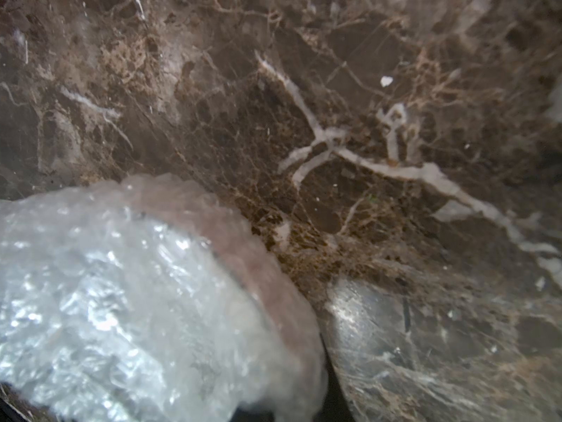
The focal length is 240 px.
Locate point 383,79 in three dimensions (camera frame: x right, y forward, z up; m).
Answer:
(0.041, 0.091, 0.048)

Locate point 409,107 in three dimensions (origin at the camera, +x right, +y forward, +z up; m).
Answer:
(0.051, 0.090, 0.038)

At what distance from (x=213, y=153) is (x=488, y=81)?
118 millimetres

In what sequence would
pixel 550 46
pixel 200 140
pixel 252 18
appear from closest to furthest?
1. pixel 550 46
2. pixel 252 18
3. pixel 200 140

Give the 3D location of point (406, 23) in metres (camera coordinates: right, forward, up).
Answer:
(0.047, 0.085, 0.065)

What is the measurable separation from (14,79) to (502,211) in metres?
0.28

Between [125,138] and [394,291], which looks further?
[125,138]

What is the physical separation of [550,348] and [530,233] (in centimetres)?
4.7

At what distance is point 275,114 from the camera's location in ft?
0.36

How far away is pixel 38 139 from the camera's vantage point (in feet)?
0.55

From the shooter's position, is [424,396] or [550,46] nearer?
[550,46]

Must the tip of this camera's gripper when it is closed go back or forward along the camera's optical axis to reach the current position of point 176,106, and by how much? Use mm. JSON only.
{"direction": "forward", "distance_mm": 31}

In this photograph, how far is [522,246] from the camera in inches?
3.41

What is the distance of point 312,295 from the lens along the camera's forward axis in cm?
12.3

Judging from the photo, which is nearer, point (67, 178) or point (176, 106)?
point (176, 106)

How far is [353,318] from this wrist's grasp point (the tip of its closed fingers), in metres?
0.04

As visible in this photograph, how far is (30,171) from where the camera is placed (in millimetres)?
179

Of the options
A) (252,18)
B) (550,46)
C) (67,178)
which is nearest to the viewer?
(550,46)

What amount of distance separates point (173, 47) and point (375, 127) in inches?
4.11

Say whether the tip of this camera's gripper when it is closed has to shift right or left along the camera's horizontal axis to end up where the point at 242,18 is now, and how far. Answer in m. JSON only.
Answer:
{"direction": "left", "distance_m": 0.022}

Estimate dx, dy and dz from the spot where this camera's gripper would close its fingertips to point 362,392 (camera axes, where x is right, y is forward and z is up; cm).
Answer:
(3.9, 3.0, -4.1)

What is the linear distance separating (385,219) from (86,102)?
18.0 centimetres

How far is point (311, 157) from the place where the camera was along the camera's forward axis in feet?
0.35

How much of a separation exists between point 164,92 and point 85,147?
7.2cm

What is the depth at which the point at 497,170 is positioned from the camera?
0.09 meters

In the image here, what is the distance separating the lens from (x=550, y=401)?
95 millimetres

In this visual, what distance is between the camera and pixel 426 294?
10.3 cm
